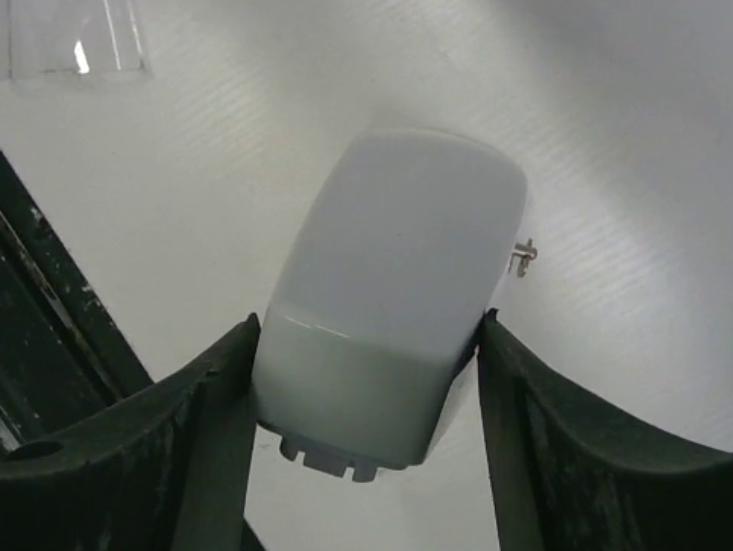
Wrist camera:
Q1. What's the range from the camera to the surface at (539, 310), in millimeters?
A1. Somewhere near 301 mm.

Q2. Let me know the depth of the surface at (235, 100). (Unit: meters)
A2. Roughly 0.305 m from the viewpoint.

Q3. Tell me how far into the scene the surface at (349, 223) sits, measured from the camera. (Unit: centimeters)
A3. Roughly 14.0 cm.

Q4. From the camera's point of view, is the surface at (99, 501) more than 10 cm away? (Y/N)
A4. N

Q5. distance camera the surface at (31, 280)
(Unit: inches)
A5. 13.9 in, roughly.

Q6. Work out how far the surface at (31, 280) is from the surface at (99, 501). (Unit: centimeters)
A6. About 33.1 cm, straight-line.

